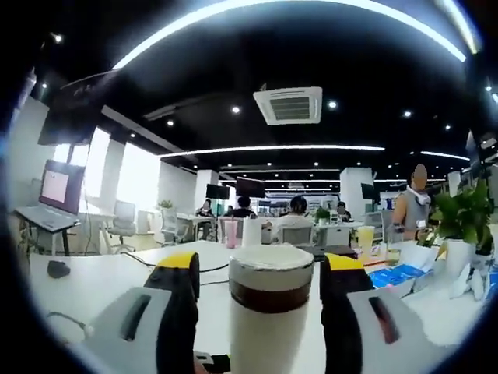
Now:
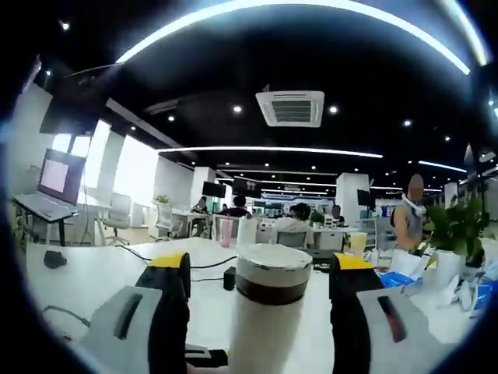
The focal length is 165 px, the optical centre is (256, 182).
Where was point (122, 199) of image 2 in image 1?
[126, 206]
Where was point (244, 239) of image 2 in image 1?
[249, 239]
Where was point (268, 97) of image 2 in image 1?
[266, 96]
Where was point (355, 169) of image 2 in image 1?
[358, 163]
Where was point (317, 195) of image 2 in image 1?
[322, 191]
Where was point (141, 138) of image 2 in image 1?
[141, 145]
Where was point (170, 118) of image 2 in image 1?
[169, 123]
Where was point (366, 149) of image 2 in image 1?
[367, 143]
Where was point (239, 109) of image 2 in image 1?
[237, 110]
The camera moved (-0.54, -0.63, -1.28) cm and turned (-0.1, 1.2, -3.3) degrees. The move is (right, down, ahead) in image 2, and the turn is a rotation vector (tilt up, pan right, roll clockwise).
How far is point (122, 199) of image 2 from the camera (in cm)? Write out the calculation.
Same point in image 1: (126, 206)
Lens distortion: too large to triangulate
Depth by eye ≈ 217.4 cm
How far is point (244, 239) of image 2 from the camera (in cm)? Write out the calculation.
Same point in image 1: (249, 239)
Lens distortion: small
Without the rotation = (249, 239) rotated by (0.1, -1.2, 3.3) degrees = (242, 238)
Shift in x = 242 - 244 = -2 px, too small to triangulate
Depth by eye ≈ 79.1 cm
